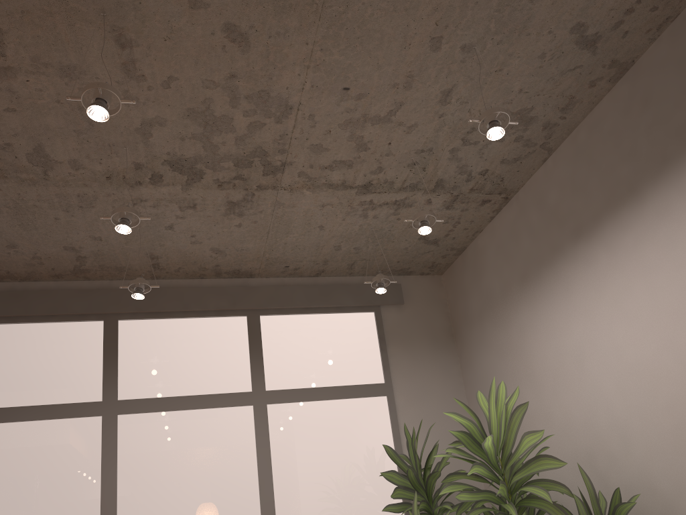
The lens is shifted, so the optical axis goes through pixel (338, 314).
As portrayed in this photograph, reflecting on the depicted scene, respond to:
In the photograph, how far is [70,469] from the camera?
3.85 meters

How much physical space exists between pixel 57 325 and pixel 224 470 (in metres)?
1.55

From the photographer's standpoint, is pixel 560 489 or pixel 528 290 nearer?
pixel 560 489

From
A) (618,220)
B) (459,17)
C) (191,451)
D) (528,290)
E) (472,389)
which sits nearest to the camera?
(459,17)

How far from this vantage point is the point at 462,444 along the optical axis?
286 cm

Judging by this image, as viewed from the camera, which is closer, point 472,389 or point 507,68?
point 507,68

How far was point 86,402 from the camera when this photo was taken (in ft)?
13.1

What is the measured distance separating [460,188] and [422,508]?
2.03 meters

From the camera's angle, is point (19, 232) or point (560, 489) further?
point (19, 232)

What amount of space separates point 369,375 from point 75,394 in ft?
6.88

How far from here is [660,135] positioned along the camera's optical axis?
2.70 m

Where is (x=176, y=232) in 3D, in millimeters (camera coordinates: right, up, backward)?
(-1047, 533, -3819)

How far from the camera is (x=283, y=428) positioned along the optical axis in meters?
4.25

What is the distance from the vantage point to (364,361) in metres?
4.58

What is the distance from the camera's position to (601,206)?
3.09m

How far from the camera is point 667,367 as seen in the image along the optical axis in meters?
2.70

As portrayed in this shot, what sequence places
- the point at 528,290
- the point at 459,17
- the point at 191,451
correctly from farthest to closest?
the point at 191,451
the point at 528,290
the point at 459,17

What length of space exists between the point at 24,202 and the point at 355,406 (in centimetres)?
256

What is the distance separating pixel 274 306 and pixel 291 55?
2273 millimetres

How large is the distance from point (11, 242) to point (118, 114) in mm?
1478

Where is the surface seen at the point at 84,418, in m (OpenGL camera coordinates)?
(-1.71, -0.69, -3.98)

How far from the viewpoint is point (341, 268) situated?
15.3 ft

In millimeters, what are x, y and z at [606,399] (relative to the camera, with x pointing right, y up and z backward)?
(1407, -443, -3106)
